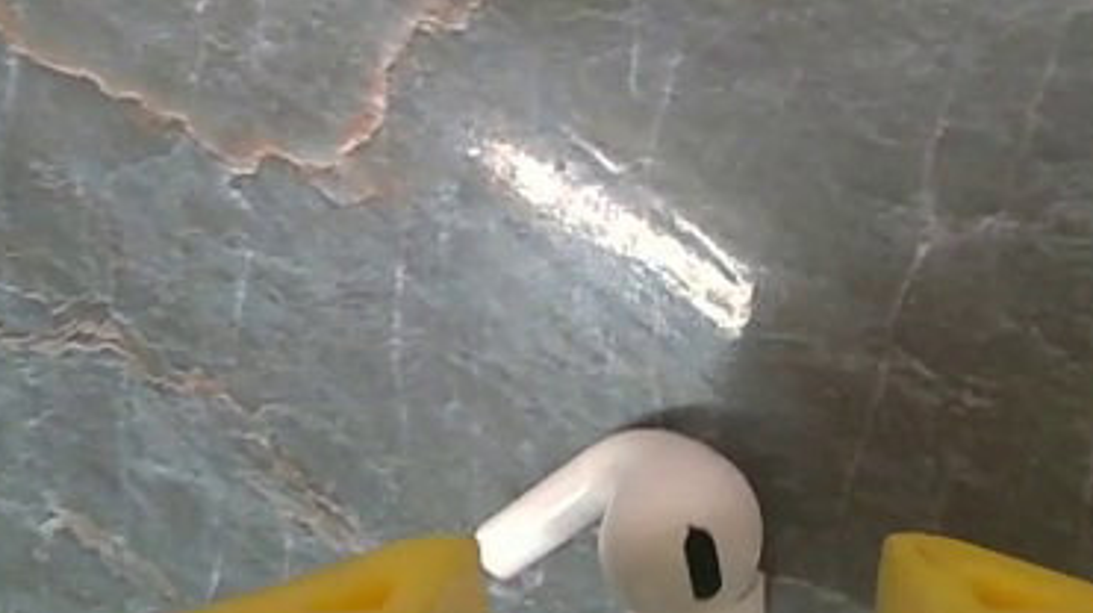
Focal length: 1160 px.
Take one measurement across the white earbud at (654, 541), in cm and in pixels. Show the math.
Real size ≈ 2.5 cm
Edge pixels: (545, 481), (762, 601)
Size in the image = √((762 − 545)² + (601 − 481)²) = 248 px
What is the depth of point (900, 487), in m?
0.10
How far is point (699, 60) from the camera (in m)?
0.11
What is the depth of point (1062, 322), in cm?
9.6
